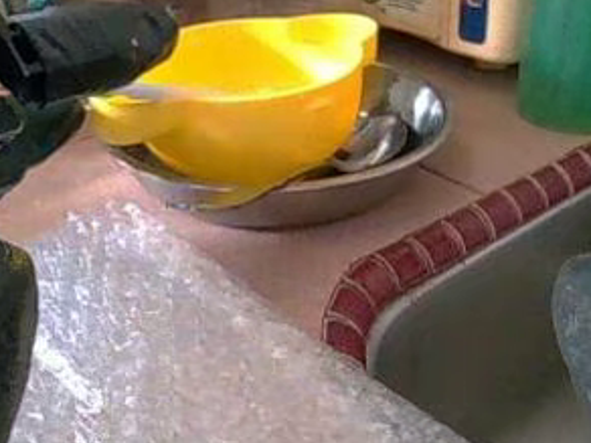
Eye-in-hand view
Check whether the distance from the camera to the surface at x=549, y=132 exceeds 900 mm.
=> No.
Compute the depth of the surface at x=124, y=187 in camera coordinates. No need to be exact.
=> About 38 cm.
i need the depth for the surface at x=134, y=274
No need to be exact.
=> About 29 cm.
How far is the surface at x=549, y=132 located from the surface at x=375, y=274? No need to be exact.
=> About 15 cm.
